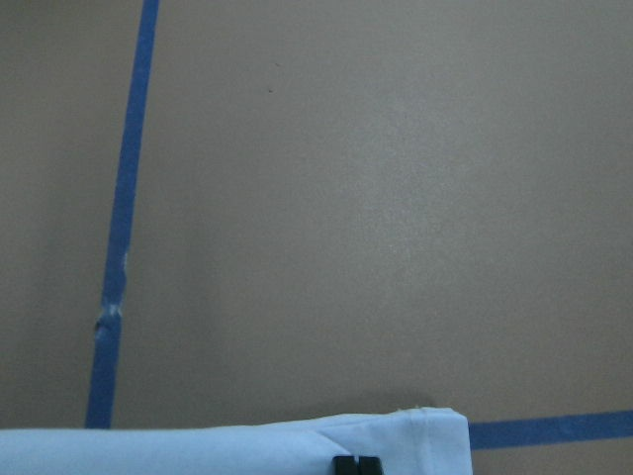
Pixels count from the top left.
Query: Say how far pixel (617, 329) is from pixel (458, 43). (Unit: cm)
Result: Somewhere around 18.9 centimetres.
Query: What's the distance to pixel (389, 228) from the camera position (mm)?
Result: It's roughly 226 millimetres from the lens.
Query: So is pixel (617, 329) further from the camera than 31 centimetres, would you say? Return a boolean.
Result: False
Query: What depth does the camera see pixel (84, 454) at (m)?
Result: The depth is 0.164 metres.
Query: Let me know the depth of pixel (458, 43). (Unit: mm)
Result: It's 288 millimetres away.
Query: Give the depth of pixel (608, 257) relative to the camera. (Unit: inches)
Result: Estimated at 8.8 inches.
